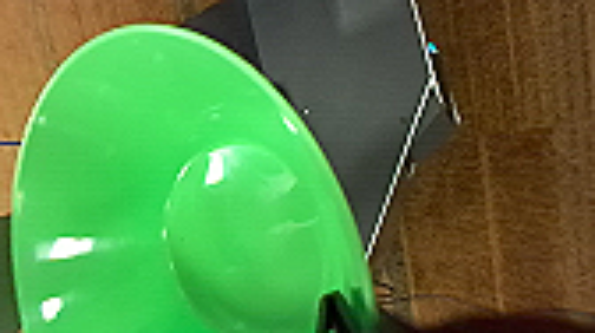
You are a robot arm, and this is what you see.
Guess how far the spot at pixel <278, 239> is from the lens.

157 mm

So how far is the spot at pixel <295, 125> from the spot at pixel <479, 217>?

711 mm

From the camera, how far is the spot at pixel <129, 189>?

178 mm

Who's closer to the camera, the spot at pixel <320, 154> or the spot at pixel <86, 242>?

the spot at pixel <320, 154>

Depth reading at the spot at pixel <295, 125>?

116 mm

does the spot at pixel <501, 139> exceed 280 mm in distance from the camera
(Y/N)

Y

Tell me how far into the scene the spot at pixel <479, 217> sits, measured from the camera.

693 mm

